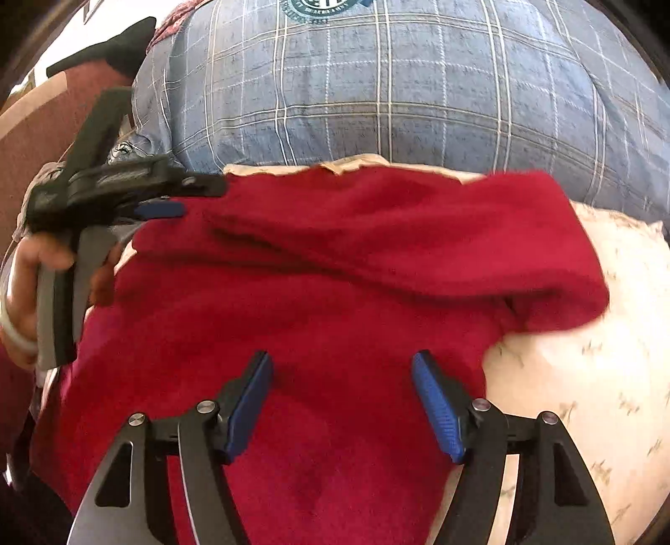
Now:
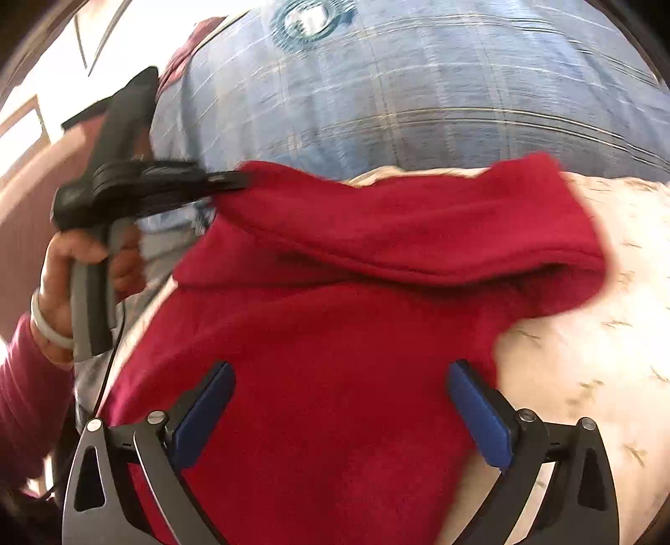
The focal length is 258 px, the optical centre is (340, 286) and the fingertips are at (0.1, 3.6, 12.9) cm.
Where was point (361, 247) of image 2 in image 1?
[345, 248]
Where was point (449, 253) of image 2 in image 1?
[441, 265]
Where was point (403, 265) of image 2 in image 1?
[390, 271]
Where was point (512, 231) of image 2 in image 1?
[509, 251]
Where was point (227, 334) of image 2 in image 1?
[194, 311]
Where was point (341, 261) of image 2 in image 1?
[324, 259]
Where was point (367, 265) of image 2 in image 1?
[351, 266]
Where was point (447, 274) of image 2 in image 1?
[438, 286]
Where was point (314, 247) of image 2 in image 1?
[295, 242]
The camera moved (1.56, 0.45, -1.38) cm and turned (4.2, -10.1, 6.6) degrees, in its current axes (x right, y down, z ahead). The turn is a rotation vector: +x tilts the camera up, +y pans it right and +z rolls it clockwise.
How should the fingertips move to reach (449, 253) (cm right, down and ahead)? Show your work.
Match in image 1: (441, 265)
Lens distortion: small
With the camera's turn undone = (441, 265) rotated by (-4.2, 10.1, -6.6) degrees = (495, 268)
Parallax in x = 495 - 449 = 46 px
Pixels from centre = 495 - 340 = 155 px
Depth = (focal length × move right - pixels from centre × move ahead) / parallax = (258 × 1.56 - 155 × (-1.38)) / 46 = (402.48 - (-213.9)) / 46 = 616.38 / 46 = 13.4 cm
Right of the camera ≈ 6.1 cm
Down from the camera ≈ -1.8 cm
Offset = (right, down, depth) - fingertips = (6.1, -1.8, 13.4) - (0.1, 3.6, 12.9) = (6.0, -5.4, 0.5) cm
Is that point where the fingertips would close? no
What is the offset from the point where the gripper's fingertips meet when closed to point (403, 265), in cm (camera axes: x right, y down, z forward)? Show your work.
Match in image 1: (390, 271)
Lens distortion: small
With the camera's turn undone = (390, 271) rotated by (-4.2, 10.1, -6.6) degrees = (438, 281)
Parallax in x = 438 - 403 = 35 px
Pixels from centre = 438 - 340 = 98 px
Depth = (focal length × move right - pixels from centre × move ahead) / parallax = (258 × 1.56 - 98 × (-1.38)) / 35 = (402.48 - (-135.24)) / 35 = 537.72 / 35 = 15.4 cm
Right of the camera = (x - centre x) × depth / focal length = (403 - 340) × 15.4 / 258 = 3.8 cm
Down from the camera = (y - centre y) × depth / focal length = (265 - 286) × 15.4 / 258 = -1.3 cm
Offset = (right, down, depth) - fingertips = (3.8, -1.3, 15.4) - (0.1, 3.6, 12.9) = (3.7, -4.9, 2.5) cm
Is that point where the fingertips would close? no
